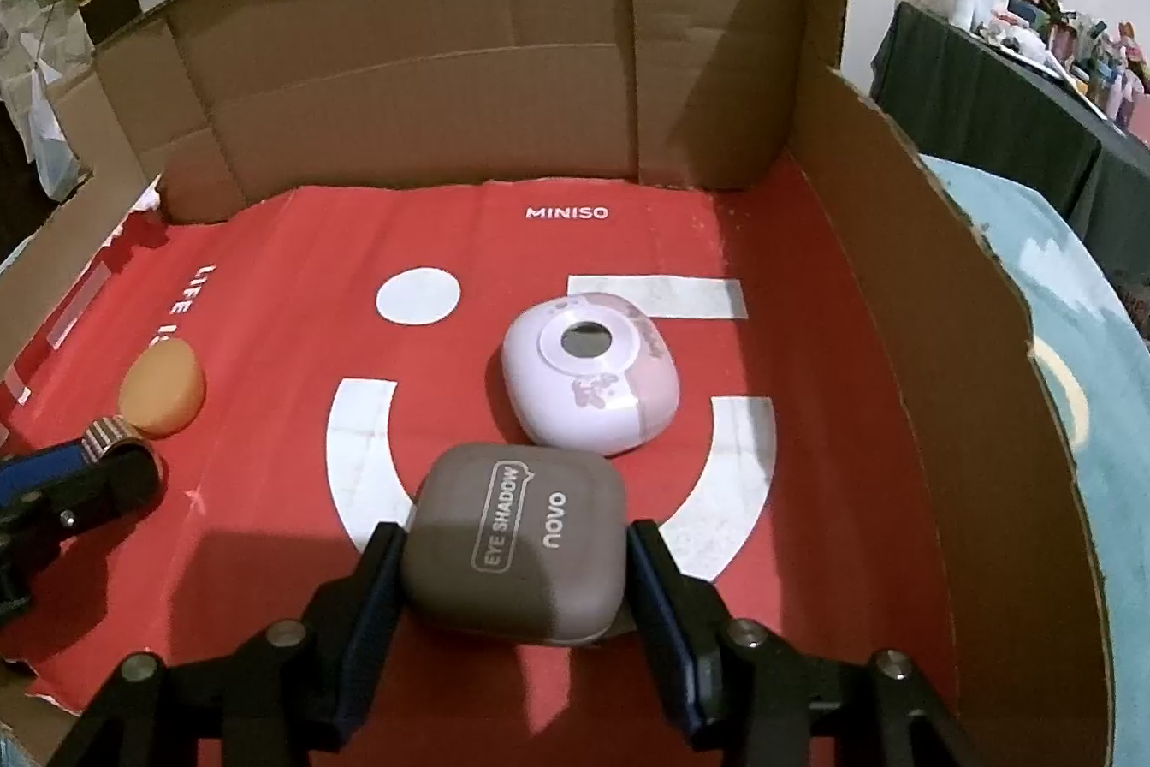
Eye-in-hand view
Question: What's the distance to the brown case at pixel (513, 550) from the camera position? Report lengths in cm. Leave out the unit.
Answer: 10.4

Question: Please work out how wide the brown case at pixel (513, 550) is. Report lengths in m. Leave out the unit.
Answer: 0.046

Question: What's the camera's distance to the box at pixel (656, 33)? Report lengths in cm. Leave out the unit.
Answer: 16.1

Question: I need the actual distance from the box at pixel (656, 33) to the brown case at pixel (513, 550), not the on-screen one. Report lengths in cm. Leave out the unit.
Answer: 19.0

